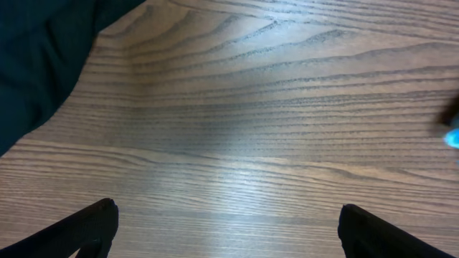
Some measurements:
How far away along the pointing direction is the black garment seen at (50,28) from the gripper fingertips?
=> about 4 in
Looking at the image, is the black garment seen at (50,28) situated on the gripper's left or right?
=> left
